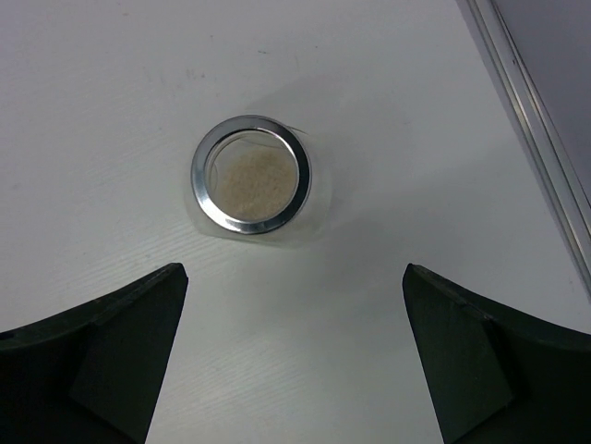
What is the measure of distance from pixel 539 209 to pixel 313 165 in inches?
7.90

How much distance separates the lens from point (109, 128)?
0.981 ft

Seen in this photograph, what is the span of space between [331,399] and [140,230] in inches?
8.27

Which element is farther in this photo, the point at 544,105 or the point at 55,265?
the point at 544,105

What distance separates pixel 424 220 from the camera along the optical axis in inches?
12.15

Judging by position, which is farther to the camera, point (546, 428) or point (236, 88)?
point (236, 88)

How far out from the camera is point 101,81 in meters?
0.30

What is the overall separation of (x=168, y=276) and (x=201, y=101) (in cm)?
21.1

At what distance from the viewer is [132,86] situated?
30.1cm

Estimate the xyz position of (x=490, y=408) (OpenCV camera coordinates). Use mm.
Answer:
(45, 42, 81)

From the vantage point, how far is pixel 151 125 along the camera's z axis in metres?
0.30

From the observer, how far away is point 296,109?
307 millimetres

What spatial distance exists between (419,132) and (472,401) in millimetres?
260

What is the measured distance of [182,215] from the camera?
0.30m

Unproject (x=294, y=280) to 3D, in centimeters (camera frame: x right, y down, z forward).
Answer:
(0.1, 5.0, 30.2)

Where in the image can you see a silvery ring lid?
(251, 175)

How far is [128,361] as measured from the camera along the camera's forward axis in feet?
0.33

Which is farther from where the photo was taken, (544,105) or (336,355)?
(544,105)
